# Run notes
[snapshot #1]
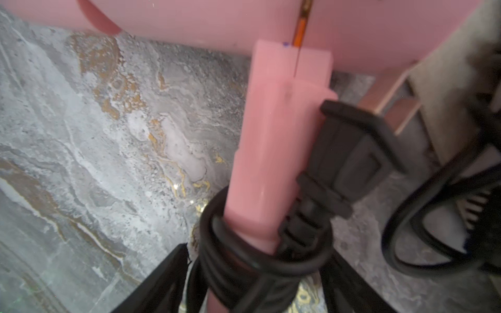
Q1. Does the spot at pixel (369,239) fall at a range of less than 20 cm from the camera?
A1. Yes

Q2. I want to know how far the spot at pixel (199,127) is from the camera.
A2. Roughly 10.1 cm

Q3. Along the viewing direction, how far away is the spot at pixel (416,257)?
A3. Roughly 9.5 cm

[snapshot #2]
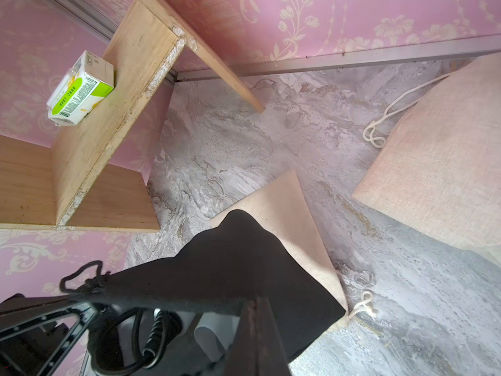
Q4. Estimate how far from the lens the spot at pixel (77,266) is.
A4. Roughly 60.8 cm

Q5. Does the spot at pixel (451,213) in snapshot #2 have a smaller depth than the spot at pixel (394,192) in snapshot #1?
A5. No

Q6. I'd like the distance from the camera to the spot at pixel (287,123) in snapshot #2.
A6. Roughly 42.9 cm

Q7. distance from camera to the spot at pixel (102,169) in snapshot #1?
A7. Roughly 10.6 cm

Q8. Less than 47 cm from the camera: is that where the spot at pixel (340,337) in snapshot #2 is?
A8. Yes

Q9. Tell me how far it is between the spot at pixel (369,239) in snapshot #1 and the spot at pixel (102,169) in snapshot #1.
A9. Roughly 15.9 cm

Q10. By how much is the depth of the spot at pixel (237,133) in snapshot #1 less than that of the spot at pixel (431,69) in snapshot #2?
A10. 21.7 cm

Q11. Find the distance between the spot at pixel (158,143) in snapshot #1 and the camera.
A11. Roughly 10.3 cm

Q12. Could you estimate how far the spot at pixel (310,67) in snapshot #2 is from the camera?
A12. Roughly 43.1 cm

